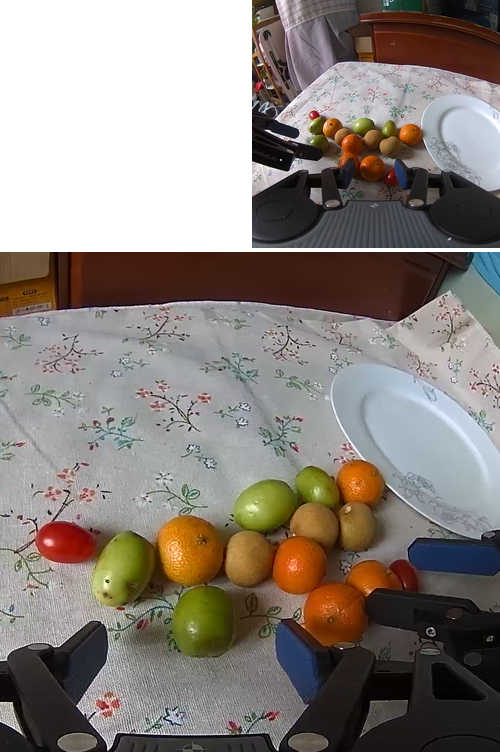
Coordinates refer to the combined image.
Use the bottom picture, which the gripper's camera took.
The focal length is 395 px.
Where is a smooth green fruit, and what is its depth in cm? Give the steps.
Pixel: (204, 620)
Edge pixels: (203, 585), (203, 657)
Size in the image = 657 − 585 = 72 px
Physical size ≈ 3.2 cm
Distance = focal length × physical size / size in the image = 395 × 3.2 / 72 = 17.6 cm
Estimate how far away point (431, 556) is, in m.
0.186
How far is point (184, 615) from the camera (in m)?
0.167
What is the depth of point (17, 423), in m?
0.240
